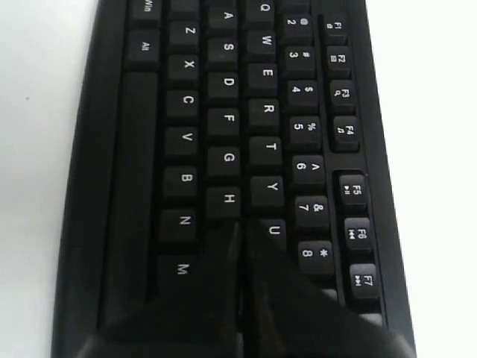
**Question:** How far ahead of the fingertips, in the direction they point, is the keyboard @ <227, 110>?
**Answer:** 7.0 centimetres

